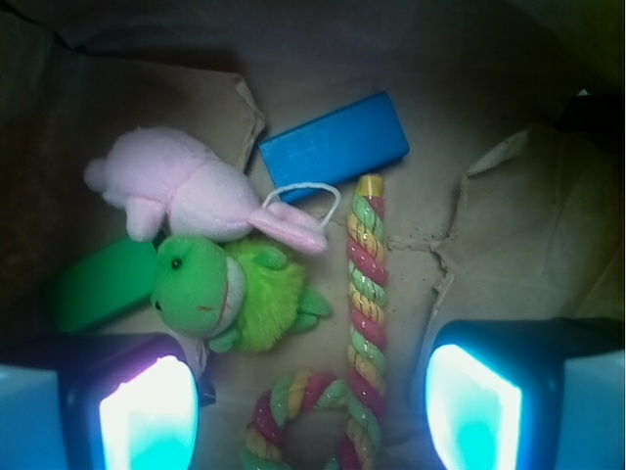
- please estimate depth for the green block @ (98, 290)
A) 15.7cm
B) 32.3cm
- A)
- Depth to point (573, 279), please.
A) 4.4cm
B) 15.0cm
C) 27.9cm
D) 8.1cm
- B)
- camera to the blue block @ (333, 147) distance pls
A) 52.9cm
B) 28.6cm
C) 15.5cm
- C)
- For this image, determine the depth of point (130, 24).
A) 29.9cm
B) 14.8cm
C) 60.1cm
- B)
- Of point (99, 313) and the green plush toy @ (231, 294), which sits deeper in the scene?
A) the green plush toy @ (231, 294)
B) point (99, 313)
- B)
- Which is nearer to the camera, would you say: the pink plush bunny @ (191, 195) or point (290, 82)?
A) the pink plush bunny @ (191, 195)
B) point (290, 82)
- A)
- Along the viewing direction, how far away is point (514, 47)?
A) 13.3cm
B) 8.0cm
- A)
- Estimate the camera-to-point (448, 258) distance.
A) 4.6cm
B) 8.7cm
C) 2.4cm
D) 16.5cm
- D)
